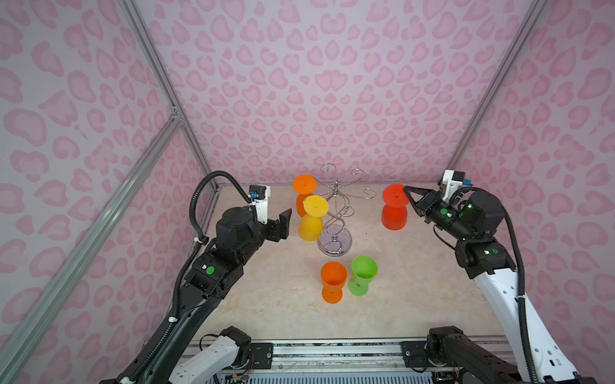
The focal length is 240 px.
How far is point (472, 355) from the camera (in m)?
0.541
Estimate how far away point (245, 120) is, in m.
0.998
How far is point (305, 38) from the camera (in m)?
0.790
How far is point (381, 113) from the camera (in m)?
0.982
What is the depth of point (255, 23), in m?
0.756
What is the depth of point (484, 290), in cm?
47.9
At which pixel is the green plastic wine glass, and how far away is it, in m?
(364, 268), 0.824 m
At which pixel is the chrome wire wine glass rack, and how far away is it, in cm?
(335, 239), 99.5 cm
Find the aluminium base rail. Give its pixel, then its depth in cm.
(294, 362), 73.9 cm
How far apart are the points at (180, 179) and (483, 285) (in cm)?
106.7
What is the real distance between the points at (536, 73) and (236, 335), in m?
1.185
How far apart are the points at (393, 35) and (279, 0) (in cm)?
37.4
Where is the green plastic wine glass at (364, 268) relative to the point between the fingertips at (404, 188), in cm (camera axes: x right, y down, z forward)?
-7.7, 26.7, 15.9
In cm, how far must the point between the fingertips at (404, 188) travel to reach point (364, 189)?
12.2
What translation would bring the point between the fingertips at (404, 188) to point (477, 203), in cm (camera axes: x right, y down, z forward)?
8.3, 4.3, -17.8
